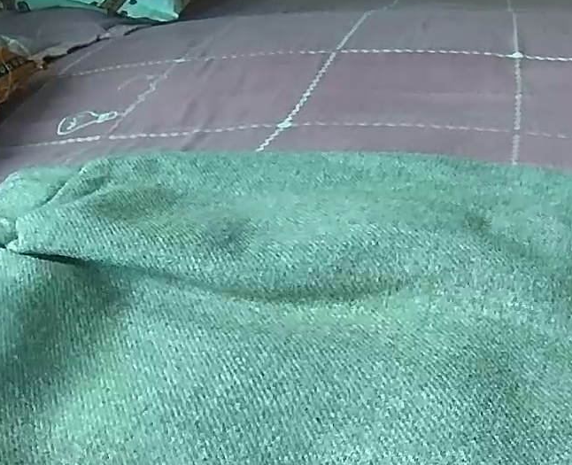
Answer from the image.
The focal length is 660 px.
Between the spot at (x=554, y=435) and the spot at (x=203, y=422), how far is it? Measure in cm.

~10.2 centimetres

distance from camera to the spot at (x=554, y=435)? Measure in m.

~0.170 metres

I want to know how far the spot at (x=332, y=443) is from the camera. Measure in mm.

~179 millimetres

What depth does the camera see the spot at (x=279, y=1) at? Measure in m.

~0.885 metres

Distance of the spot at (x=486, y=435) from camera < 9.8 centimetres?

No

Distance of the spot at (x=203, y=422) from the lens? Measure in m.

~0.190 metres

